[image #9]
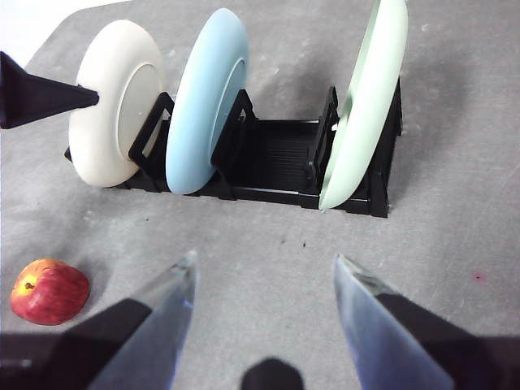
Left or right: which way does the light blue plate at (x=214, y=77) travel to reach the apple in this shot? left
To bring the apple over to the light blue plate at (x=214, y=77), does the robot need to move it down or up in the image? up
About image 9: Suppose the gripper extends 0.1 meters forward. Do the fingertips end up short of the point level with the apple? yes
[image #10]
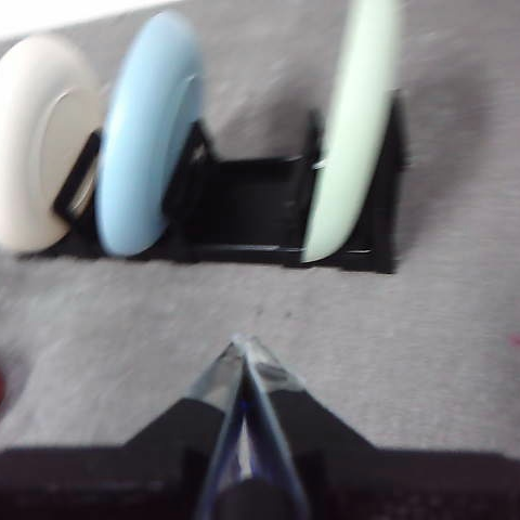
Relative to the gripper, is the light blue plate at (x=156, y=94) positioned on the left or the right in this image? left
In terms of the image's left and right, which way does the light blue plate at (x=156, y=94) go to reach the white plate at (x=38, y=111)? left
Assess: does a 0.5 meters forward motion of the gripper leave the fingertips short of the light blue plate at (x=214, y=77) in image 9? no
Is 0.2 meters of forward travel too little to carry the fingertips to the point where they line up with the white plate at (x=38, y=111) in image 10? yes
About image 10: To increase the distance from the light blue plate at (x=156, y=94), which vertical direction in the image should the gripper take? down
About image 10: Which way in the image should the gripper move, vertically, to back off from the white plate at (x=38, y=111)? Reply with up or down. down
